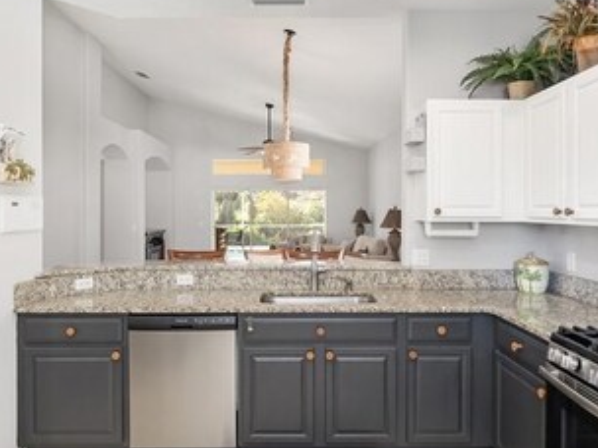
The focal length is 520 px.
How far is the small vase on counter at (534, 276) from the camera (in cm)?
317.2
